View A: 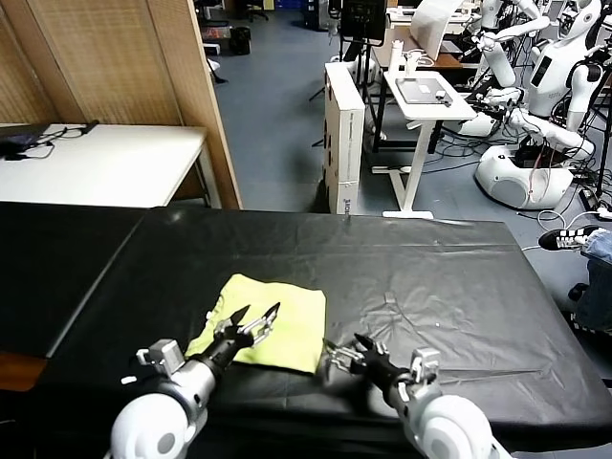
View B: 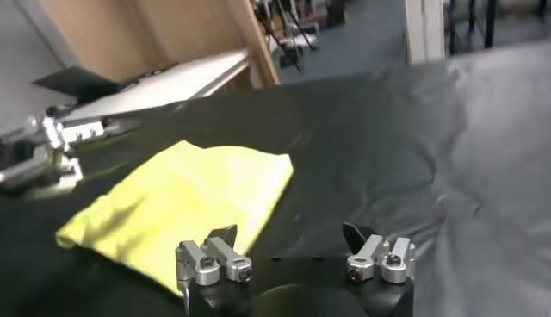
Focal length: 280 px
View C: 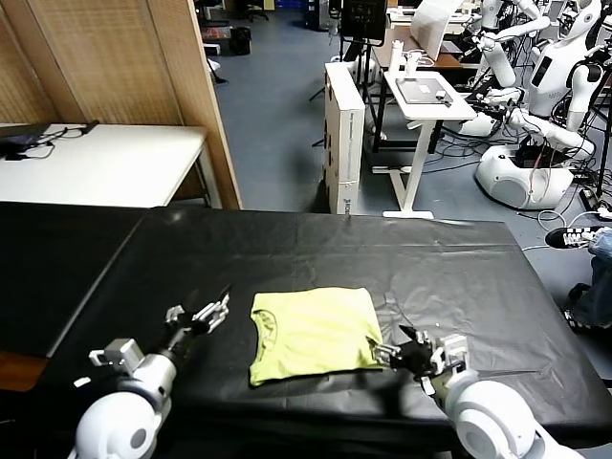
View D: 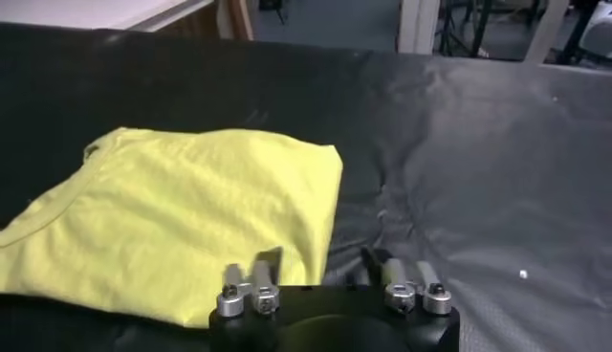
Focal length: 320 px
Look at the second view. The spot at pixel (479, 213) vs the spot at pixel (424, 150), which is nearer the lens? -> The spot at pixel (479, 213).
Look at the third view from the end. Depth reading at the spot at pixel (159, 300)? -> Close to 29.6 centimetres.
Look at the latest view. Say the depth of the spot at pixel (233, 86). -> That's 49.8 centimetres.
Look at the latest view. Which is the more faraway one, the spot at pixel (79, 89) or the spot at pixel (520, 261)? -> That's the spot at pixel (79, 89).
